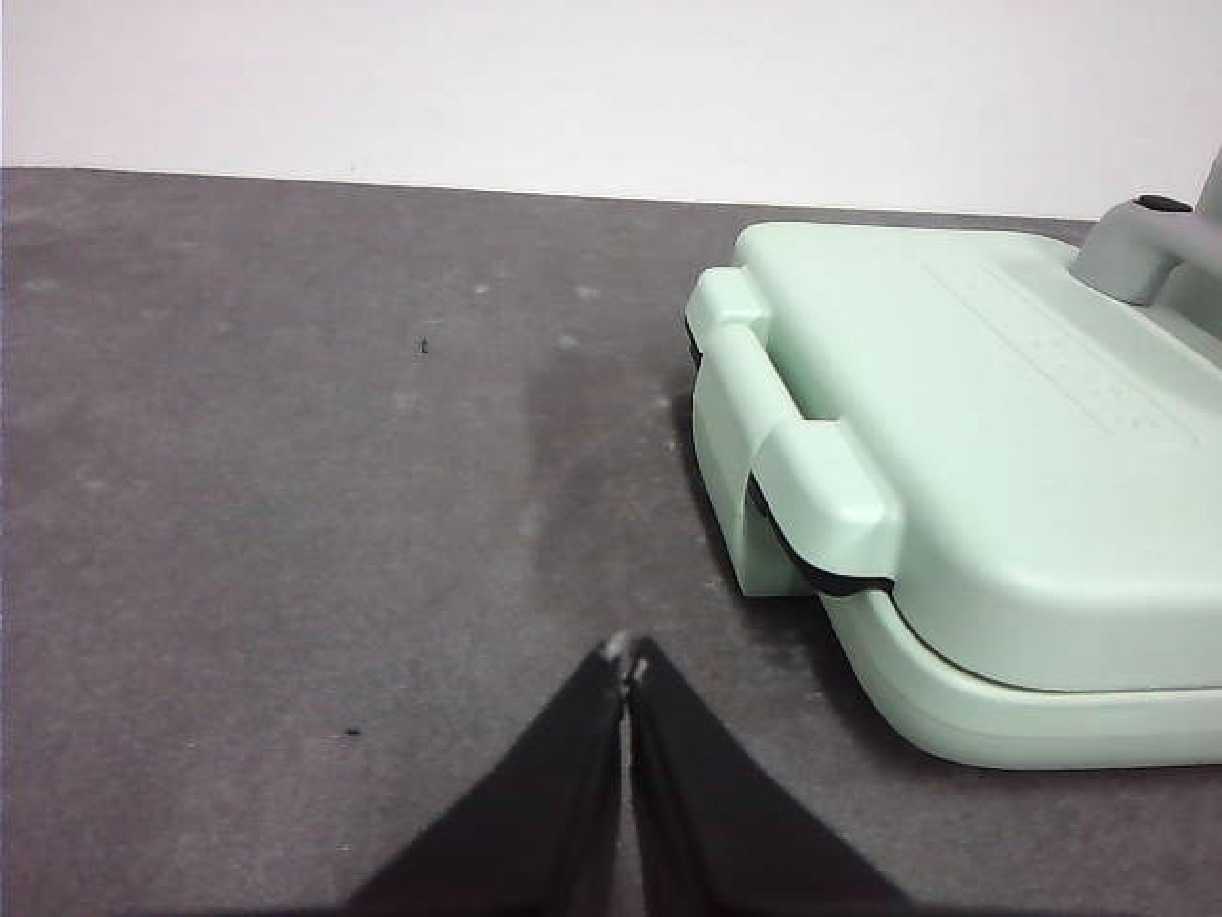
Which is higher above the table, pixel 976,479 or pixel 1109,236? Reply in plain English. Of pixel 976,479 and pixel 1109,236, pixel 1109,236 is higher.
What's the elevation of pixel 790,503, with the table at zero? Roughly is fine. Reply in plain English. Pixel 790,503 is 7cm above the table.
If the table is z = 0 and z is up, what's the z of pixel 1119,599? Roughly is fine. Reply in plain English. Pixel 1119,599 is 8cm above the table.
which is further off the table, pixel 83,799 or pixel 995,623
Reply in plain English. Of pixel 83,799 and pixel 995,623, pixel 995,623 is higher.
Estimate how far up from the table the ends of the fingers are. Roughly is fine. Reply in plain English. The tool tip's height over the table is 12cm.
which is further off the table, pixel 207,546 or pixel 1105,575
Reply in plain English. Of pixel 207,546 and pixel 1105,575, pixel 1105,575 is higher.
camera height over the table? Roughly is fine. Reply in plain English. The camera is 21cm above the table.
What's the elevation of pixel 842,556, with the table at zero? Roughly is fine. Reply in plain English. Measured up from the table, pixel 842,556 is at 7cm.
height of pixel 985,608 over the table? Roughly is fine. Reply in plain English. Measured up from the table, pixel 985,608 is at 7cm.
